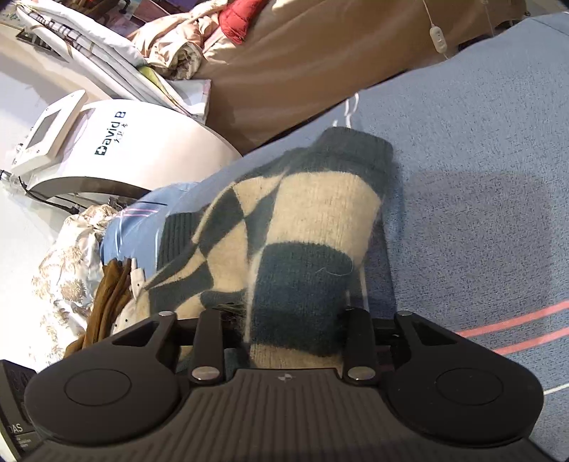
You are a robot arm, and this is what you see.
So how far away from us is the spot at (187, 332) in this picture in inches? 3.3 inches.
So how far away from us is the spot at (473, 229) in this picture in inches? 4.6 inches.
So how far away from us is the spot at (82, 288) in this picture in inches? 19.1 inches.
